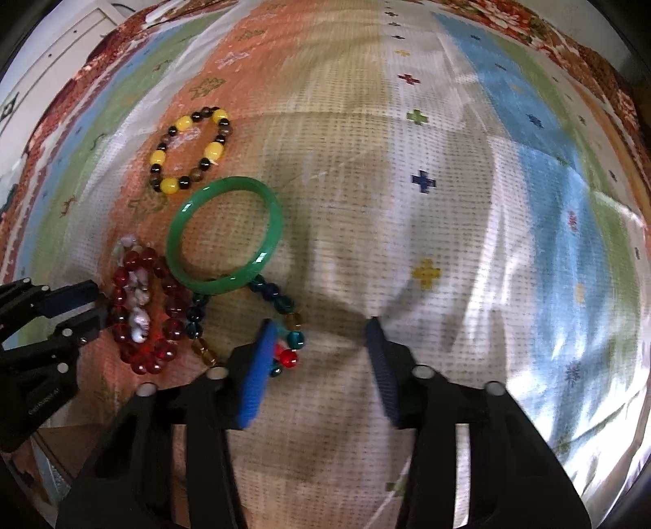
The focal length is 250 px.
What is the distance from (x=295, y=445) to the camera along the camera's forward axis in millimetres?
102

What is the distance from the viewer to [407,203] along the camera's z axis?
13.2 cm

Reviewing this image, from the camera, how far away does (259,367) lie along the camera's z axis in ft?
0.28

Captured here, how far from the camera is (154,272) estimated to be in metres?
0.13

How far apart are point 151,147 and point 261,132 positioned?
10.7 centimetres

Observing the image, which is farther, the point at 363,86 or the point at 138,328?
the point at 363,86

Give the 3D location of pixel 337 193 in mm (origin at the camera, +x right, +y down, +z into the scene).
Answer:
(7, -41, 136)

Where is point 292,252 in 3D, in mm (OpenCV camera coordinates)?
(-17, -7, 129)

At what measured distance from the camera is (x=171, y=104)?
0.585 ft

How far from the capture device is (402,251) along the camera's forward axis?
4.93 inches

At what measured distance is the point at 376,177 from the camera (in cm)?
13.8

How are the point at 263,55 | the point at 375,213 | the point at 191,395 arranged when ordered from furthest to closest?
1. the point at 263,55
2. the point at 375,213
3. the point at 191,395

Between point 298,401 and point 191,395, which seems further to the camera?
point 298,401

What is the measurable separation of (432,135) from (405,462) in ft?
0.66

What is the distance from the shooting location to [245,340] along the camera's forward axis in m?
0.12

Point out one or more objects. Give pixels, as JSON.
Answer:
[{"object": "green bangle", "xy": [223, 236]}, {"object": "multicoloured bracelet", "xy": [288, 327]}]

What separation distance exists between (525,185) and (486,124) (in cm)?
6.1

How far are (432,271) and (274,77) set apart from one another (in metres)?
0.21
